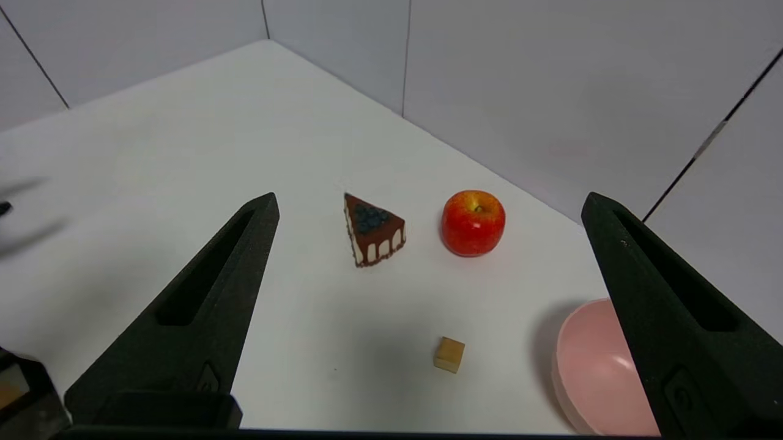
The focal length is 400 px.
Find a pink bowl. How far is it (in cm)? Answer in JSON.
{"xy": [599, 390], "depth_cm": 39.7}
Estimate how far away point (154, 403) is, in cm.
5.6
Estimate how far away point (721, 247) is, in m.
0.437
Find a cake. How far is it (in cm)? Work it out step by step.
Position in the image: (376, 227)
Edge pixels: (348, 231), (404, 221)
Apparent size = sqrt((404 - 348)^2 + (231 - 221)^2) = 57 px
Physical size ≈ 6.8 cm
Distance from the camera = focal length * physical size / apparent size = 400 * 6.8 / 57 = 47.7 cm
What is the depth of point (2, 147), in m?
0.597
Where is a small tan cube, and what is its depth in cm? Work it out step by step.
Position in the image: (452, 347)
Edge pixels: (444, 369), (454, 340)
Apparent size = sqrt((454 - 444)^2 + (369 - 340)^2) = 31 px
Physical size ≈ 3.0 cm
Distance from the camera = focal length * physical size / apparent size = 400 * 3.0 / 31 = 38.7 cm
